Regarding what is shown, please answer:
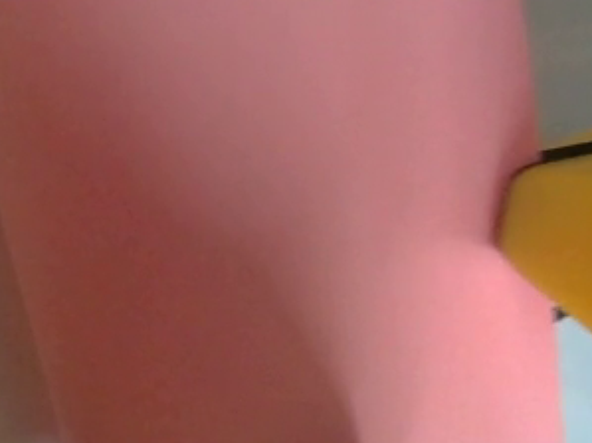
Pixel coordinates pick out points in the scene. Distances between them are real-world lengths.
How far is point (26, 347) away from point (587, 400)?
5.56 inches

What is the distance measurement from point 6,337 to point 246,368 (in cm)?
3.2

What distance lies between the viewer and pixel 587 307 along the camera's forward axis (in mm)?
119

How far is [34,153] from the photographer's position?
8.9 centimetres

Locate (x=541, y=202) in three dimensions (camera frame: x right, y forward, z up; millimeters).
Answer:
(36, 124, 3)

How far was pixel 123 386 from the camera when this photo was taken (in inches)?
3.91

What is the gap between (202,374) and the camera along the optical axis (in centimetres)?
10.2

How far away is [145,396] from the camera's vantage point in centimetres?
10.0

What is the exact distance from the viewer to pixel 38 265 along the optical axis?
9.4 cm

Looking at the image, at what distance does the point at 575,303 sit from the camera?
12.1cm

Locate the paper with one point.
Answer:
(234, 180)

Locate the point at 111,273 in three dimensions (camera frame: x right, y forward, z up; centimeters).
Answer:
(-2.3, 9.5, -0.7)

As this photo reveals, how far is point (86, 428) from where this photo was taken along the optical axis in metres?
0.100
